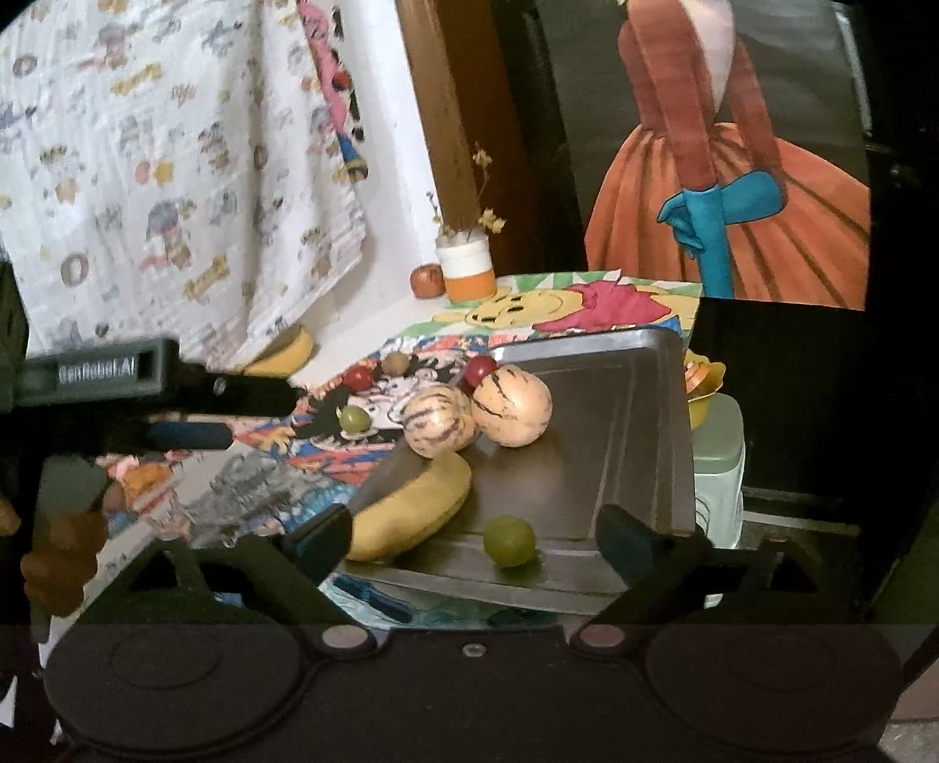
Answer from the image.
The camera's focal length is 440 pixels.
If the robot picked up the patterned cloth seen at (x=177, y=192) and carried it over to the green fruit seen at (x=506, y=536), would it move up or down in the image?
down
Is the green fruit seen at (x=506, y=536) too big across to fit between gripper fingers set to 2 inches? Return a boolean.
False
So if the tray seen at (x=617, y=438) were to go to where the green fruit seen at (x=506, y=536) is, what's that move in the camera's left/right, up/down and forward/back? Report lengths in inches.
left: 3.1, down: 1.6 and back: 2.9
Image-space vertical direction needed to move the banana seen at (x=396, y=523) onto the patterned cloth seen at (x=177, y=192): up or down?
up
To place the patterned cloth seen at (x=177, y=192) at the horizontal centre of the image, should we move it left or right?
right
The tray seen at (x=617, y=438) is where the banana seen at (x=396, y=523) has to end up. Which way does it move, left or right?
right
